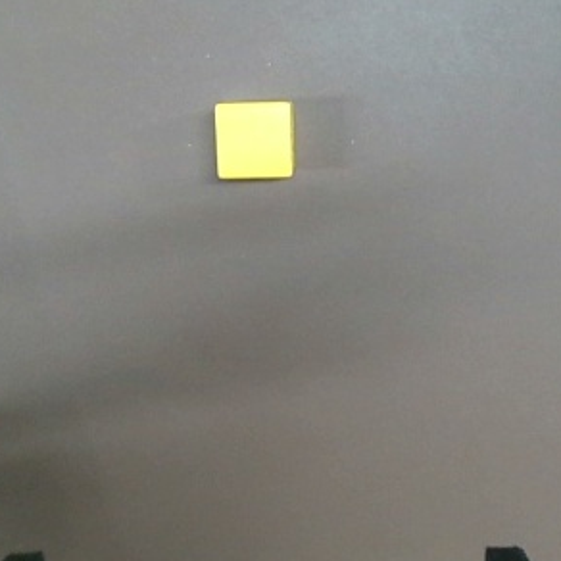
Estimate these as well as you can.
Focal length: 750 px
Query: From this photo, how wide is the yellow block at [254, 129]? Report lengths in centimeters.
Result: 5.2 centimeters
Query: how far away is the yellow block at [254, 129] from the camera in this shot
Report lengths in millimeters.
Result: 496 millimeters
